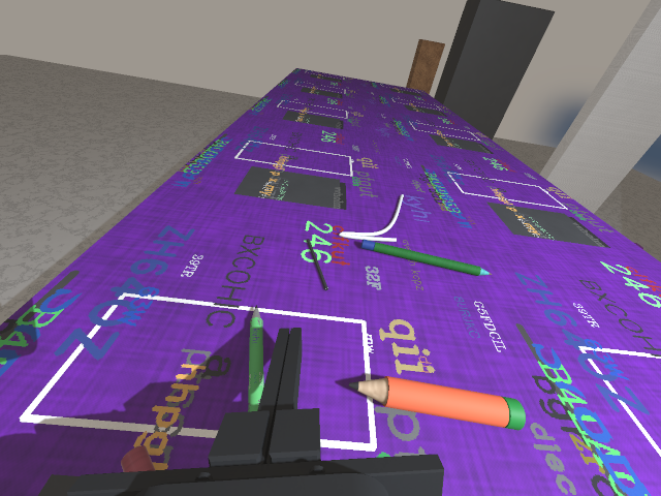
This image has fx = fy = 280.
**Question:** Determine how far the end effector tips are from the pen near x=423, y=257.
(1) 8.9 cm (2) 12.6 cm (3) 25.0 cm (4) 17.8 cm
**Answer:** (4) 17.8 cm

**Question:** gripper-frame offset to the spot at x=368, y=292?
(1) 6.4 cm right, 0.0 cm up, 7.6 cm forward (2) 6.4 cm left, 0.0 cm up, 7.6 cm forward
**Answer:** (1) 6.4 cm right, 0.0 cm up, 7.6 cm forward

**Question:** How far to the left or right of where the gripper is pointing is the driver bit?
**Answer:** 1.7 cm right

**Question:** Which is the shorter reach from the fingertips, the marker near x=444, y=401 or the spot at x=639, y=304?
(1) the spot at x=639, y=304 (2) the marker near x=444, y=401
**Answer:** (2) the marker near x=444, y=401

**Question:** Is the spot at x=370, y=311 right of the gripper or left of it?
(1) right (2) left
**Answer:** (1) right

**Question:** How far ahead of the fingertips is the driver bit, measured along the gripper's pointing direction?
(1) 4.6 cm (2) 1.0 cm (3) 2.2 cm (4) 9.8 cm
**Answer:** (4) 9.8 cm

